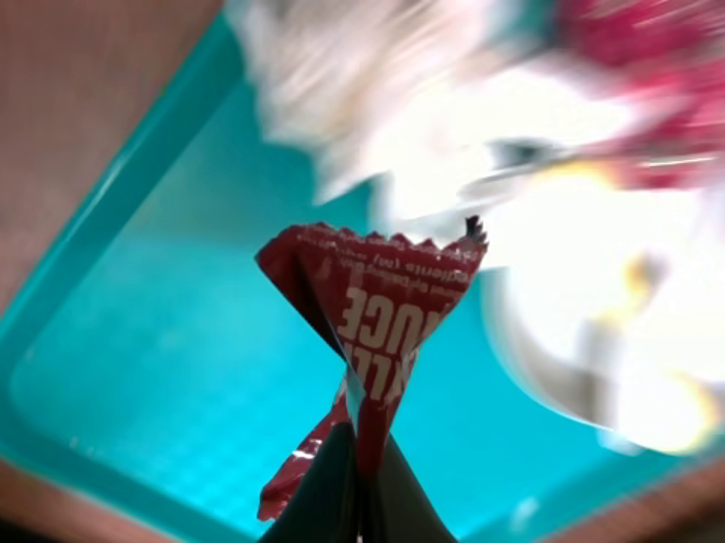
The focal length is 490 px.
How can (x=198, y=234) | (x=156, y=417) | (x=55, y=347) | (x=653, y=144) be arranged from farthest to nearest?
(x=156, y=417) > (x=55, y=347) > (x=198, y=234) > (x=653, y=144)

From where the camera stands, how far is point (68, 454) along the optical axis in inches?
10.54

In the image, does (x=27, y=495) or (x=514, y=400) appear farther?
(x=27, y=495)

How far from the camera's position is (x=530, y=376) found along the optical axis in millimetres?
221

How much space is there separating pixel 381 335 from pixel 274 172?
12.9cm

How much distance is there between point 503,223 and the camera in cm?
16.5

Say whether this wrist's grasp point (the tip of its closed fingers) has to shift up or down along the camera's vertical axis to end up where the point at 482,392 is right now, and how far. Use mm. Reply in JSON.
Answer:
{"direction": "down", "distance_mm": 27}

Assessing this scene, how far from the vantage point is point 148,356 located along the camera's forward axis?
23.8cm

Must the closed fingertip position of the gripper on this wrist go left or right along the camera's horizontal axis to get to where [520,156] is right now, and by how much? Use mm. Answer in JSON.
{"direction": "right", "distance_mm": 53}

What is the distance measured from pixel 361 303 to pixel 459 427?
0.204 m

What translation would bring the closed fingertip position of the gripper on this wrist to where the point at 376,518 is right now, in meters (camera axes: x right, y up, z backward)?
(0.003, 0.003, 0.033)

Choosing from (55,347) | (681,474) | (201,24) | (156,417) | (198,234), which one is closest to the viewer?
(201,24)

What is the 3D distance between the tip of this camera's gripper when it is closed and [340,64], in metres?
0.097

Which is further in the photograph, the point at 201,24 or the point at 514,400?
the point at 514,400

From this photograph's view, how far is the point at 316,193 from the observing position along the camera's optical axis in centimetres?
19.5

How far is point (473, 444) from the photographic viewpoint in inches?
10.50

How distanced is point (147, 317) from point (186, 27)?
12.7cm

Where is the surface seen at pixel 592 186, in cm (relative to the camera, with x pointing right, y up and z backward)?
(8.5, 3.2, -18.1)

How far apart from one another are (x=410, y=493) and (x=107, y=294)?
19.8 centimetres

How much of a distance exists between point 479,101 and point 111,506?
287mm

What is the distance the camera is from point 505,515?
0.299 m

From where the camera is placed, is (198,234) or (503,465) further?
(503,465)

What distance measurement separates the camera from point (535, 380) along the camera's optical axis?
22.2 cm

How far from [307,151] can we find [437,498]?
21.9cm

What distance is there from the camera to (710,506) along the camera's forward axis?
0.299m

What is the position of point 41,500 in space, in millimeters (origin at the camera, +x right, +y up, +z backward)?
(-199, -142, -300)

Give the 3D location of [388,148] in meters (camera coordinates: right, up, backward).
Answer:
(0.008, 0.036, -0.145)
